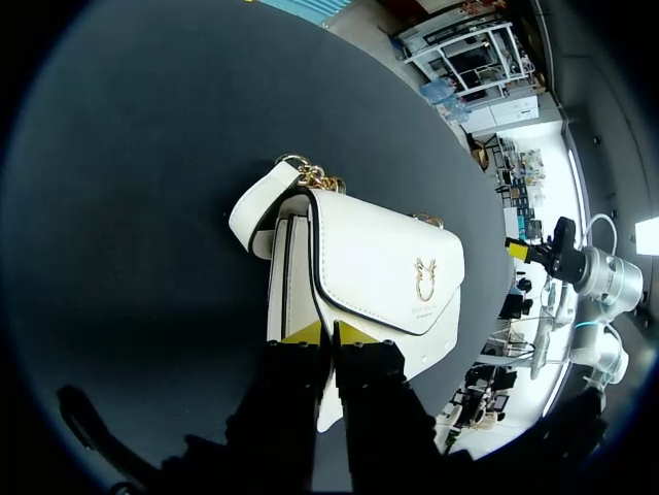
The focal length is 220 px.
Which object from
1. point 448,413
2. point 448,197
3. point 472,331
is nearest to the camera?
point 448,197

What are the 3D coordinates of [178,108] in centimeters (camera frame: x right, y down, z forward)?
(-9.7, -8.8, 9.5)

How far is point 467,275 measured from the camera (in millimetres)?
409

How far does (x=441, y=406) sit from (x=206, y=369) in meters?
0.519

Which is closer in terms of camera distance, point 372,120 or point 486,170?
point 372,120

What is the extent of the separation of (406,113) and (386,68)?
0.091m

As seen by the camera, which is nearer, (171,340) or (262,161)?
(171,340)

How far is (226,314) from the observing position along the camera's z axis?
115 millimetres

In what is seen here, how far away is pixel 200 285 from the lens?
0.107m

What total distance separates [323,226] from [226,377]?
11.4 cm

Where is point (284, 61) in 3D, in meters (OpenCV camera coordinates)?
(-0.041, -0.169, 0.144)

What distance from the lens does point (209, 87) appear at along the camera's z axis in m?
0.106

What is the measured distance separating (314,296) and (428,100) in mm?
3267

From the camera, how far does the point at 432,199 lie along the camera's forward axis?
296 mm

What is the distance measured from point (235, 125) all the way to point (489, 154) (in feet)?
18.412

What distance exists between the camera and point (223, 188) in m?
0.118

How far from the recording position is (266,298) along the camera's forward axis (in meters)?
0.133

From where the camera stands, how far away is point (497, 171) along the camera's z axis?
138.08 inches

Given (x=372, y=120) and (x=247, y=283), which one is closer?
(x=247, y=283)

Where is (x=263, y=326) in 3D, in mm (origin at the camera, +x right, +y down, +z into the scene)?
(-43, 53, 130)

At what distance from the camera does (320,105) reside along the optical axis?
6.64 inches

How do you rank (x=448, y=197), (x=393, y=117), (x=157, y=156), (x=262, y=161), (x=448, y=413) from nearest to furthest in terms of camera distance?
(x=157, y=156) → (x=262, y=161) → (x=393, y=117) → (x=448, y=197) → (x=448, y=413)

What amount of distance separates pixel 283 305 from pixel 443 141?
43.6cm
